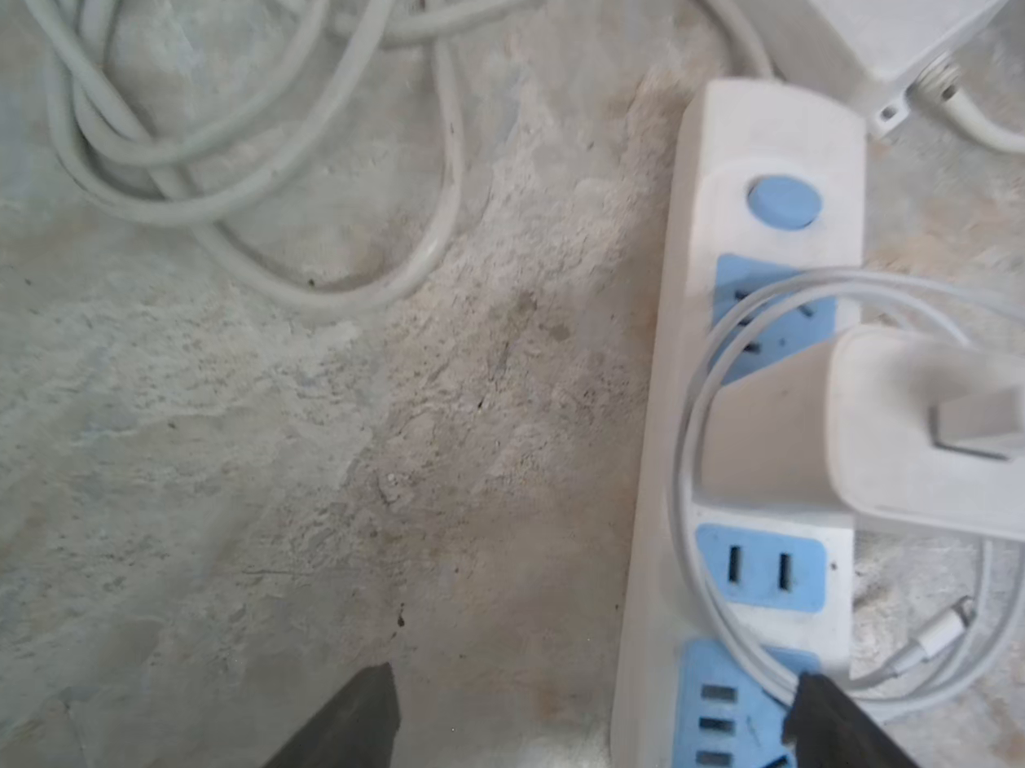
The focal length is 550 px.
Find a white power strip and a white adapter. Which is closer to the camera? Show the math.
White power strip: pixel (769, 159), depth ~ 15.2 cm
White adapter: pixel (824, 434), depth ~ 7.6 cm
Depths: 7.6 < 15.2
Answer: white adapter
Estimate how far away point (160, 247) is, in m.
0.154
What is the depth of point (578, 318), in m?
0.167
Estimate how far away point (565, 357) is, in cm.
16.4
